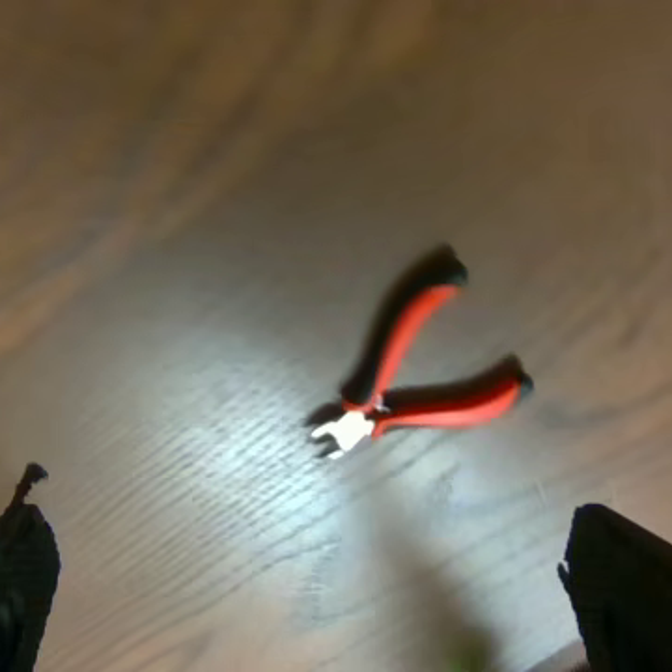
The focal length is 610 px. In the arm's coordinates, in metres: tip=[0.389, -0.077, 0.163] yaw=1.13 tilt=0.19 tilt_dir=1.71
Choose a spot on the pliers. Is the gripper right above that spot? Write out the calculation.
Pliers: pixel (467, 407)
Where the gripper would land: (242, 285)
Error right in the image ≈ 0.104 m
Error up in the image ≈ -0.061 m
Image right, in the arm's axes = (cos(yaw), sin(yaw)) = (cos(1.13), sin(1.13)) = (0.427, 0.904)
Image up, in the arm's axes = (-sin(yaw), cos(yaw)) = (-0.904, 0.427)
Move = error right × image right + error up × image up = 0.104 × (0.427, 0.904) + (-0.061) × (-0.904, 0.427) = (0.100, 0.068) m
Target = tip + move = (0.389, -0.077) + (0.100, 0.068) = (0.489, -0.009) m
Distance to move = √(0.100² + 0.068²) = 0.121 m
Lined up (within 0.02 m)? 0.121 ≥ 0.02, so no
